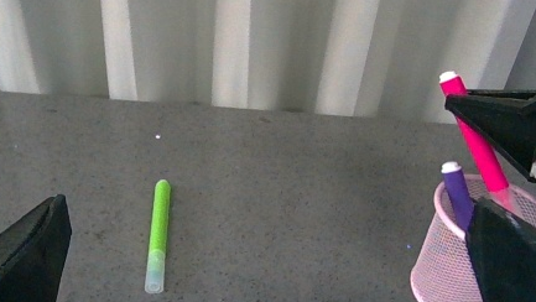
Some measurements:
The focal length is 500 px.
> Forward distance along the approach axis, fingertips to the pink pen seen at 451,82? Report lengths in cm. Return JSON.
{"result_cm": 22.5}
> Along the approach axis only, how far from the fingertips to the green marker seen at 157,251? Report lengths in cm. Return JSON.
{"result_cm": 24.4}
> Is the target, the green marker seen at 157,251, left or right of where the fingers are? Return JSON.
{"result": "left"}
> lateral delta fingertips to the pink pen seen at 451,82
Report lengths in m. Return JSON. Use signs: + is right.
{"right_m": 0.150}
